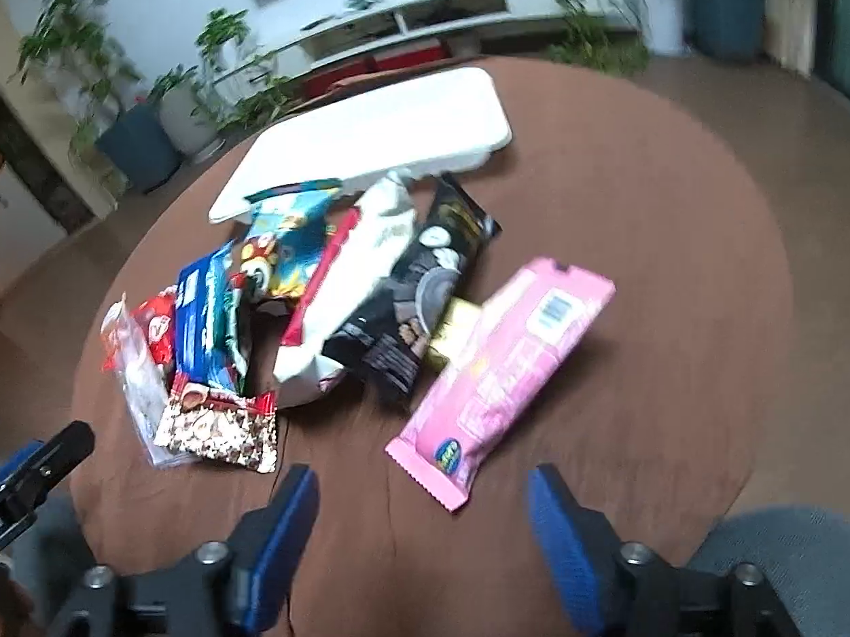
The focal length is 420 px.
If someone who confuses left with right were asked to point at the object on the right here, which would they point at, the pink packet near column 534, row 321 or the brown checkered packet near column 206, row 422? the brown checkered packet
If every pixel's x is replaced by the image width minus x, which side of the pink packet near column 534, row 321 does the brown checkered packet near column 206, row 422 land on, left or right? right
